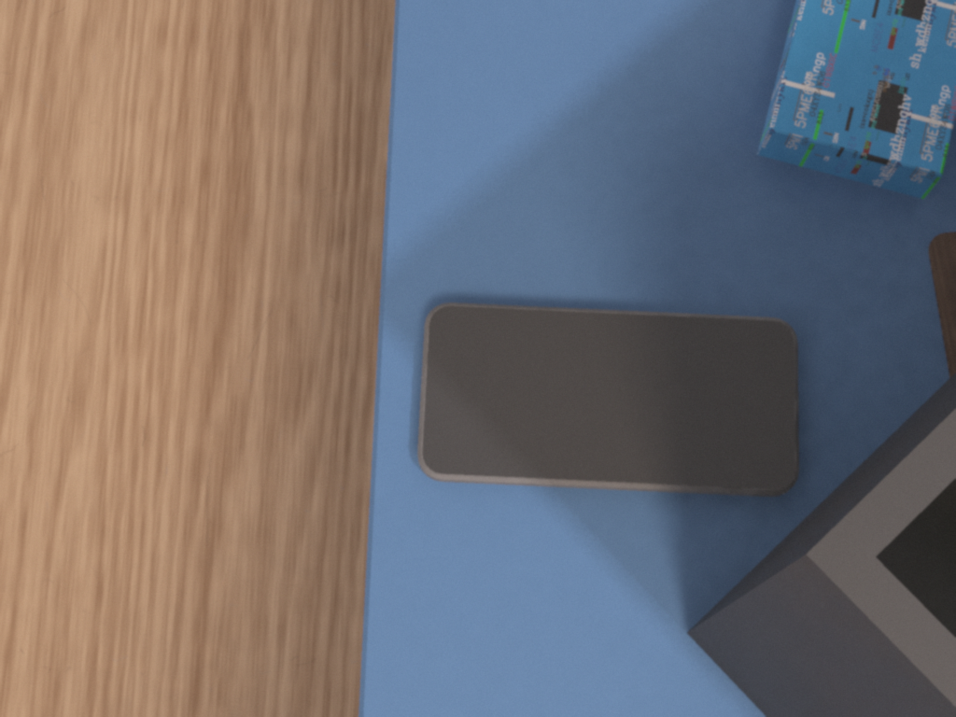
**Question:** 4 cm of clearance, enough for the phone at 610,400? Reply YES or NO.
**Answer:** NO

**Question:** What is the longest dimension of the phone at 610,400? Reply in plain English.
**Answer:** Lengthwise, the phone at 610,400 comes in at around 15.4 cm.

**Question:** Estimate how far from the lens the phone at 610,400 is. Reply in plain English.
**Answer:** In camera coordinates, the phone at 610,400 has a depth of 64.4 cm.

